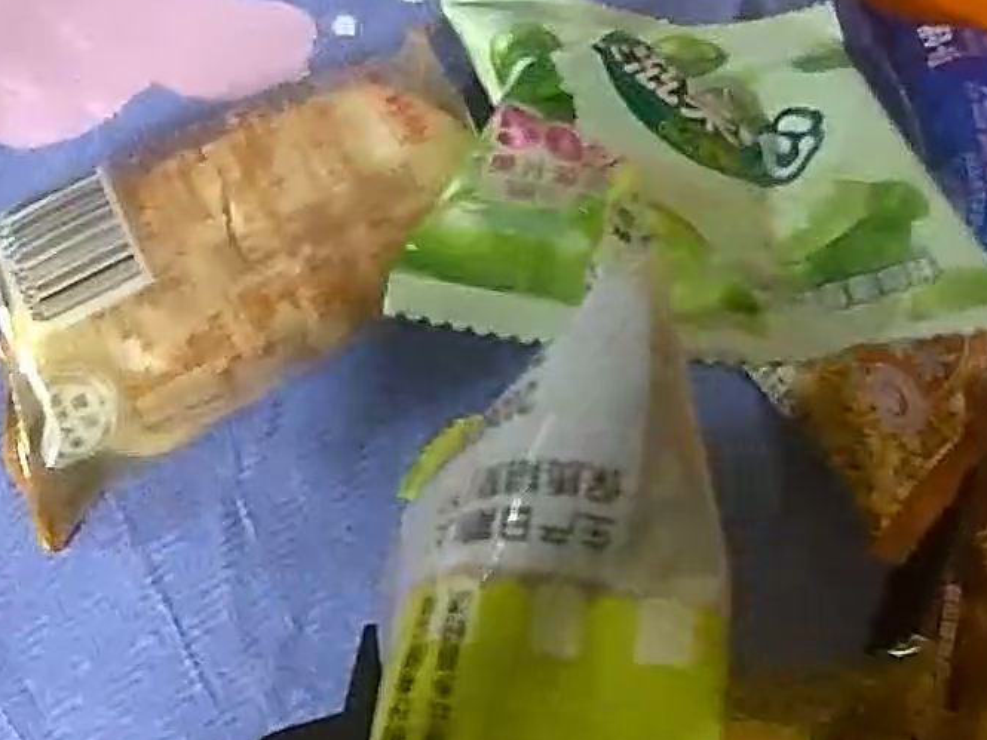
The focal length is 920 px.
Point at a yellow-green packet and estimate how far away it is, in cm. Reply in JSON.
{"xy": [552, 672], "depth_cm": 7.7}
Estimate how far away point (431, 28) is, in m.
0.17
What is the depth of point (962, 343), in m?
0.16
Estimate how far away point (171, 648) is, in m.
0.14
